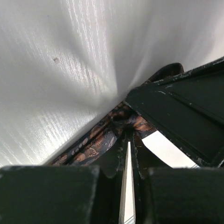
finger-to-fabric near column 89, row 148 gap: 33 mm
